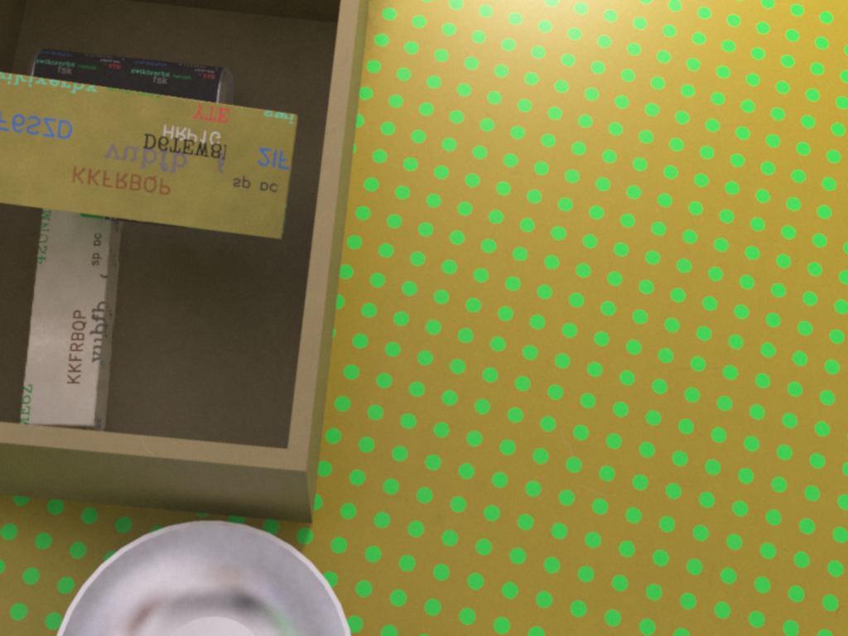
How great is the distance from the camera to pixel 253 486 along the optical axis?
73.5 centimetres

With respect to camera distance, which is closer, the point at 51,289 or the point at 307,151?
the point at 51,289

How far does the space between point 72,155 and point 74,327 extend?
0.455 ft

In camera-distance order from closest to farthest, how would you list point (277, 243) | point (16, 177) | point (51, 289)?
point (16, 177)
point (51, 289)
point (277, 243)

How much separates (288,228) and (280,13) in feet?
0.554

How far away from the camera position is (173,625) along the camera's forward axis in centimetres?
81.2

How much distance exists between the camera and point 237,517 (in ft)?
2.756

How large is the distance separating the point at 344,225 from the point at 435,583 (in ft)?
0.816

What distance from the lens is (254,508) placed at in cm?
80.7

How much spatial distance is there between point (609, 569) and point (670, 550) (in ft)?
0.142

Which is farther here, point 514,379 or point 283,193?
point 514,379

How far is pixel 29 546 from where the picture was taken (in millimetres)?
826

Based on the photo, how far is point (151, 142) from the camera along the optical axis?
74.0 centimetres

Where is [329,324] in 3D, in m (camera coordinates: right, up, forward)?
(-0.059, -0.004, 0.798)

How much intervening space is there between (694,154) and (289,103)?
0.297m

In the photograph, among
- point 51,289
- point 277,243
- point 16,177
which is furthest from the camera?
point 277,243

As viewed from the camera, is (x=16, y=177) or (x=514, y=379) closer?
(x=16, y=177)

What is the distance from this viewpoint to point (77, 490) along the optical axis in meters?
0.797

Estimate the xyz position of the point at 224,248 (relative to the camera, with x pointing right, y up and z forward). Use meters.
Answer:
(-0.138, 0.048, 0.894)

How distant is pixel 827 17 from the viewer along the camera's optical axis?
987mm

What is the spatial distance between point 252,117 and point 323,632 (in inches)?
12.39

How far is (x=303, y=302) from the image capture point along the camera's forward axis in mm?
886

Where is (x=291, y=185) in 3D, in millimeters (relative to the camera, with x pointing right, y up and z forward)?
(-93, 93, 912)
